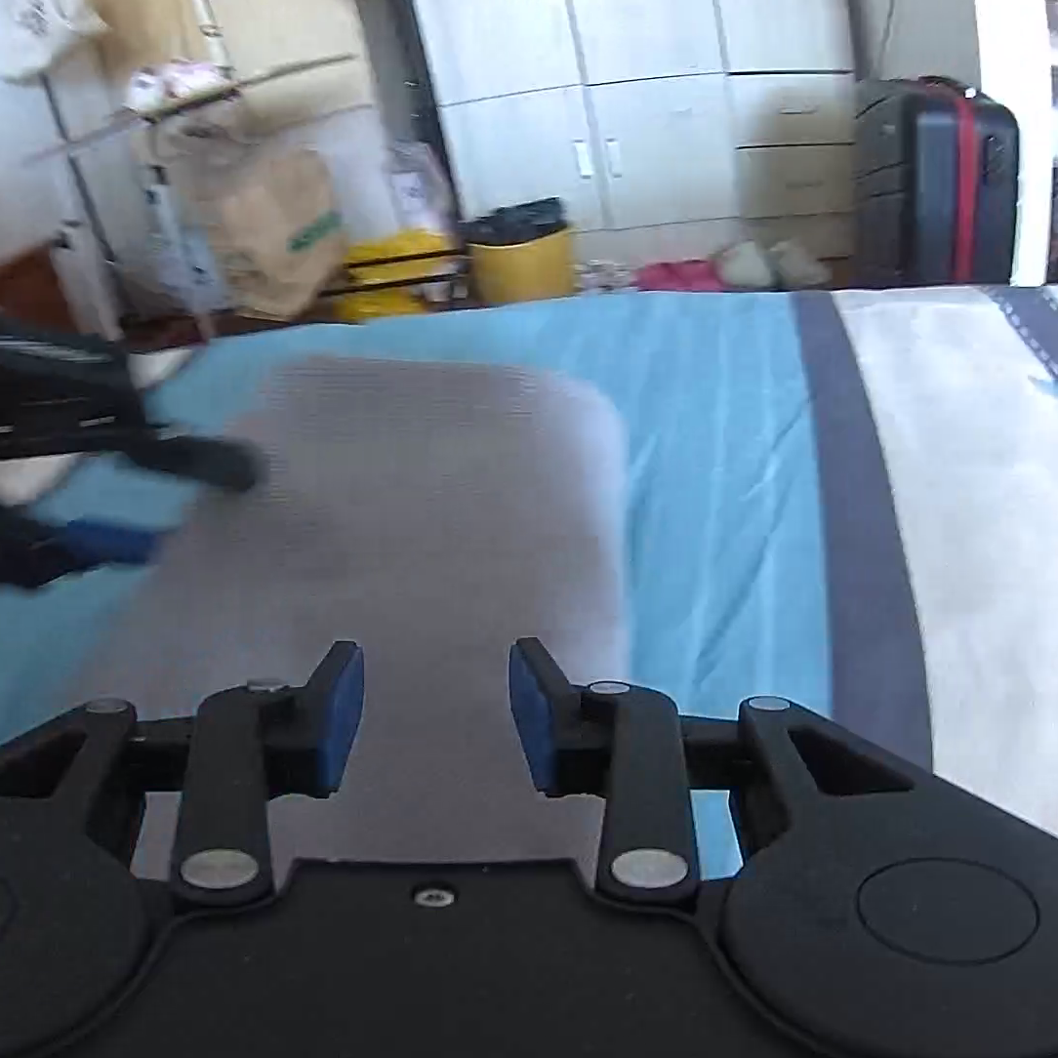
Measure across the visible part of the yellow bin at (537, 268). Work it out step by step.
Actual span ≈ 21.9 cm
Opposite edges: (475, 278), (574, 261)
Span in pixels = √((574 − 475)² + (278 − 261)²) = 100 px
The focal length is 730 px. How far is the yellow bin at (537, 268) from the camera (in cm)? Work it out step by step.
Distance from the camera = focal length × actual span ÷ span in pixels = 730 × 21.9 ÷ 100 = 159.9 cm
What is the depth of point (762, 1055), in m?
0.035
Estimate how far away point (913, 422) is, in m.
0.307
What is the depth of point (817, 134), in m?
1.507
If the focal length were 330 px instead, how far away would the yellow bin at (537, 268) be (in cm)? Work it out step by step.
Distance from the camera = focal length × actual span ÷ span in pixels = 330 × 21.9 ÷ 100 = 72.3 cm
